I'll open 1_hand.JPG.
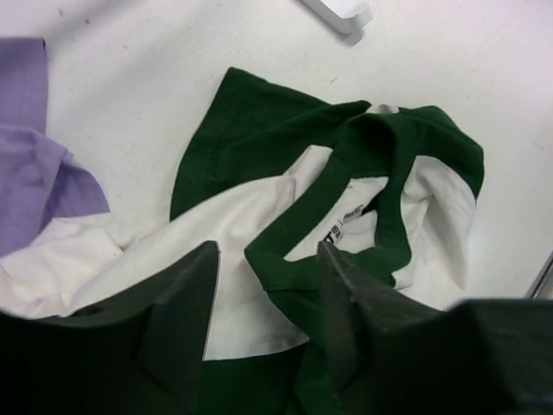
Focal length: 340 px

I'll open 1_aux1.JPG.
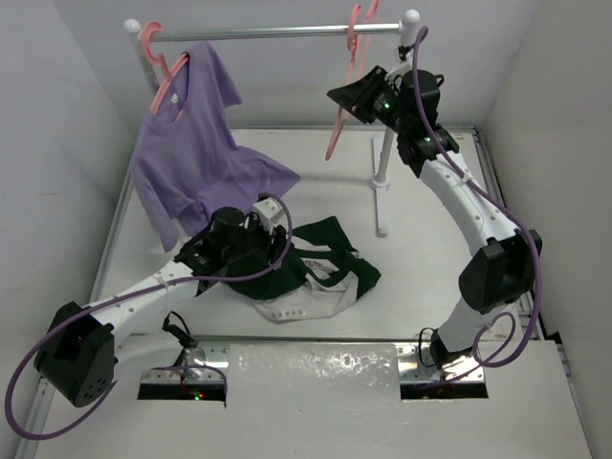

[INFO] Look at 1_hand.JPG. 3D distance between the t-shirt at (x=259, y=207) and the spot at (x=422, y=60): 0.26 m
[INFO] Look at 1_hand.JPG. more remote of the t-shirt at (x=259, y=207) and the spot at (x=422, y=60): The spot at (x=422, y=60)
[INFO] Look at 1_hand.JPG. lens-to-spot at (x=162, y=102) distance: 0.31 m
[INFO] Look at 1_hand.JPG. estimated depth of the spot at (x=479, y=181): 0.29 m
